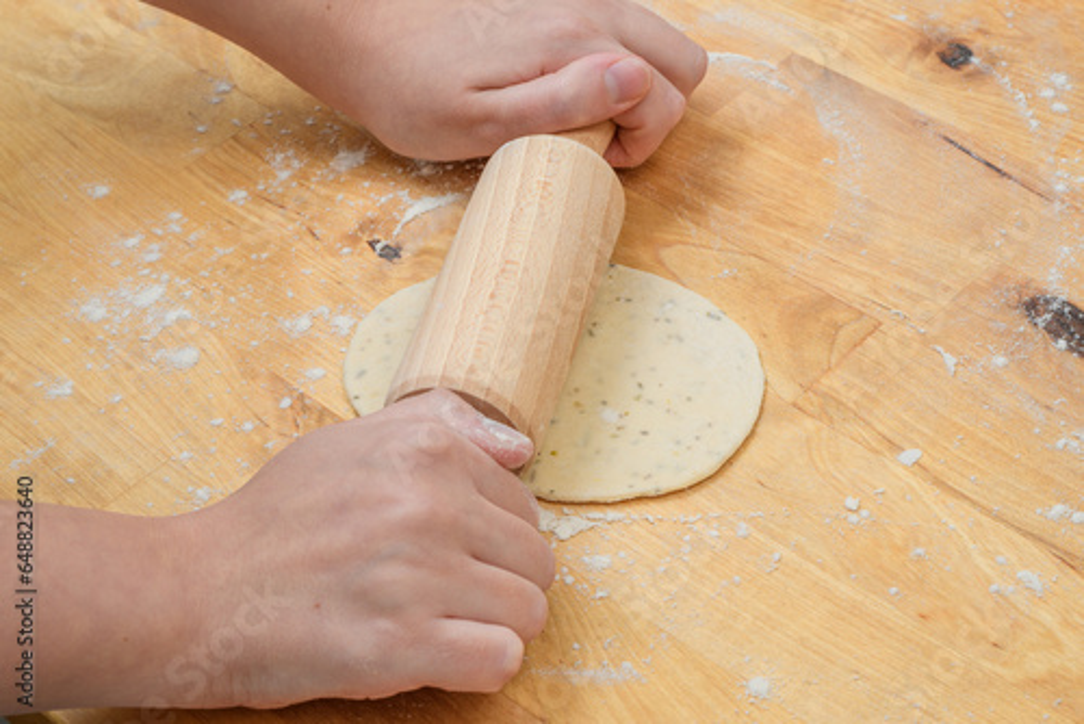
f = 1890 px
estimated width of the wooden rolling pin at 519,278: 4.9 cm
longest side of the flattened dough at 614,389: 13.7 cm
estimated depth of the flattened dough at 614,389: 63.1 cm
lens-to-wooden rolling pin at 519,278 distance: 60.9 cm
